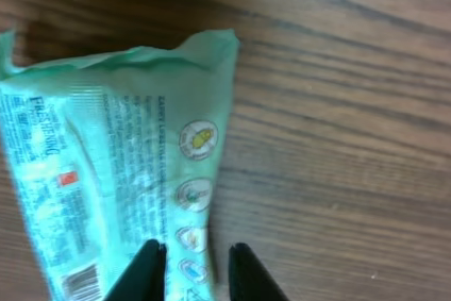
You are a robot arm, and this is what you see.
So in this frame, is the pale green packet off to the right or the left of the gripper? Left.
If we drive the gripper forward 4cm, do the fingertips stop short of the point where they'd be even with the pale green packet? No.
